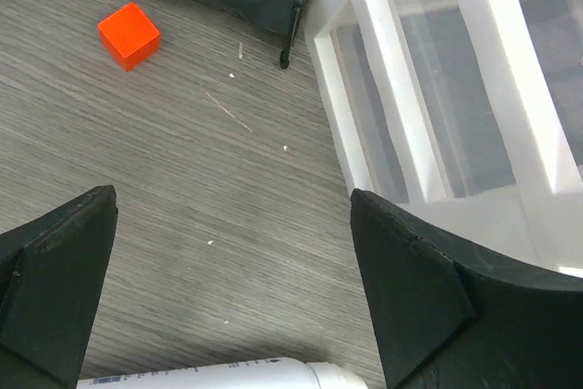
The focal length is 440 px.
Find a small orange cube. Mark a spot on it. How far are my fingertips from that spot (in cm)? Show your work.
Where the fingertips would meet: at (232, 201), depth ≈ 14.9 cm
Small orange cube: at (127, 29), depth ≈ 23.8 cm
Ahead = object depth - fingertip depth = 23.8 - 14.9 = 8.9 cm
Right of the fingertips ≈ -5.8 cm
Down from the fingertips ≈ -8.3 cm
Distance = √(ahead² + right² + down²) = √(8.9² + (-5.8)² + (-8.3)²) = 13.5 cm
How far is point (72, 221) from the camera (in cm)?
11.1
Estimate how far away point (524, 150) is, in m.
0.136
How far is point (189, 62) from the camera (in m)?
0.265
